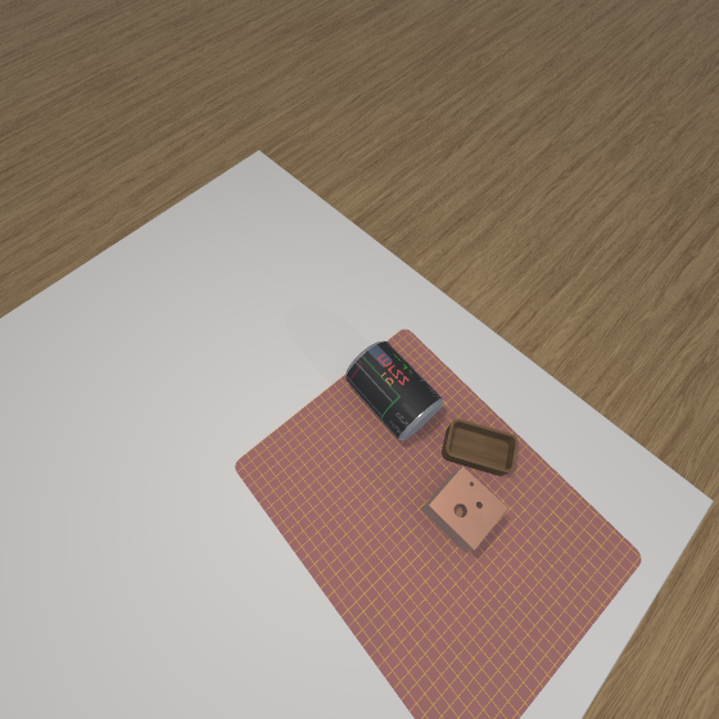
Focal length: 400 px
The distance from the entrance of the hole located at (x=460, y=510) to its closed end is 0.8 in.
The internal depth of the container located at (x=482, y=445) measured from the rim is 1.0 in.
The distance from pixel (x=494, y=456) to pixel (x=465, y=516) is 4.4 in.
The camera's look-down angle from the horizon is 66 degrees.
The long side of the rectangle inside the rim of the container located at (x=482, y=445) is 3.0 in.
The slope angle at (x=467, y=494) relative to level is 0 degrees.
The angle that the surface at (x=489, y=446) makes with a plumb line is 90 degrees.
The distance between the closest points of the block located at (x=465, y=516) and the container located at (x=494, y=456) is 0.6 in.
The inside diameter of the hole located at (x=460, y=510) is 0.6 in.
